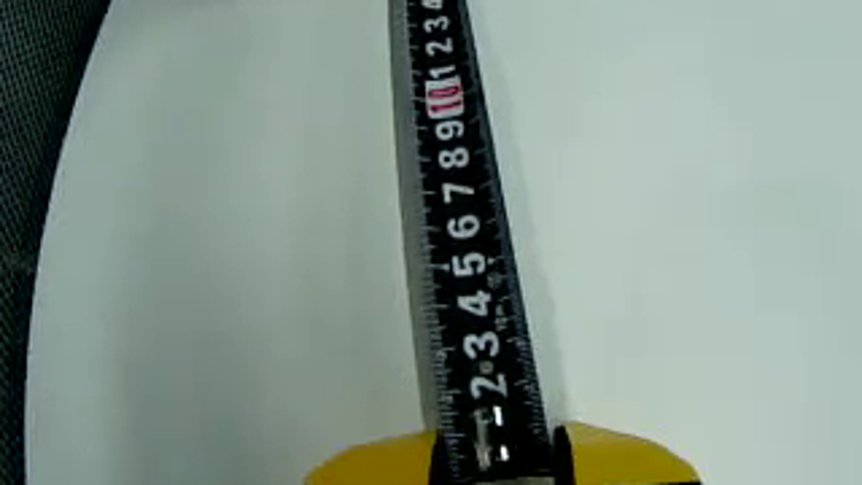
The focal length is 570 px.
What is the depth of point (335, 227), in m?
0.159
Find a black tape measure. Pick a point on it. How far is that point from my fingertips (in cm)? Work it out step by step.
Where the fingertips would meet: at (522, 423), depth ≈ 12.5 cm
Black tape measure: at (491, 424), depth ≈ 11.3 cm
Forward = object depth - fingertip depth = 11.3 - 12.5 = -1.2 cm
Right of the fingertips ≈ -0.7 cm
Down from the fingertips ≈ -0.6 cm
Total distance = √(forward² + right² + down²) = √((-1.2)² + (-0.7)² + (-0.6)²) = 1.5 cm
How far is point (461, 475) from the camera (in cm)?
10.5
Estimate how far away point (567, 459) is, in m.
0.095
